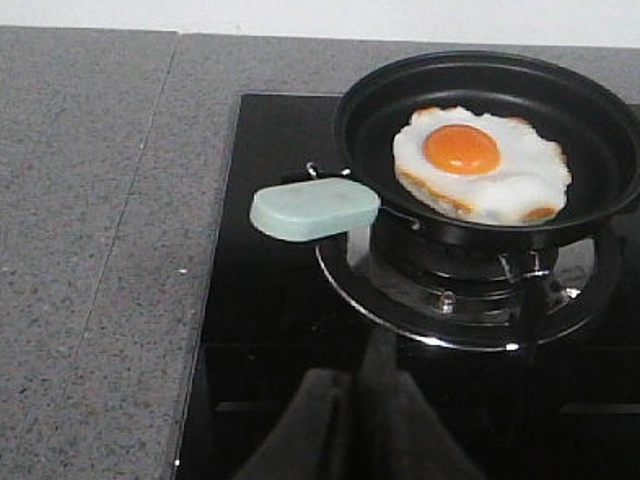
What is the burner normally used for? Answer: It is used to heat pots and pans for cooking.
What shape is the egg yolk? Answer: It is round and slightly domed.
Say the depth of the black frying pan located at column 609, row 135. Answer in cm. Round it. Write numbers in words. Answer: Forty-two centimetres.
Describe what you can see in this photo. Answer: A black frying pan holding a fried egg sits over a burner on a glossy black stove. A pale green object with rounded ends is beside the pan, and a speckled grey countertop surrounds the stove. Dark, blurry gripper fingers show at the bottom edge.
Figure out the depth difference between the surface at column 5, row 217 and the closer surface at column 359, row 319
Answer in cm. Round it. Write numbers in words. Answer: Seven centimetres.
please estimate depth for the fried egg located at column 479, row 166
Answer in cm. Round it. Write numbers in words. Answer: Forty centimetres.
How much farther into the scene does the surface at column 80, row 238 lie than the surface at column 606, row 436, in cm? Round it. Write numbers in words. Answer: Eleven centimetres.
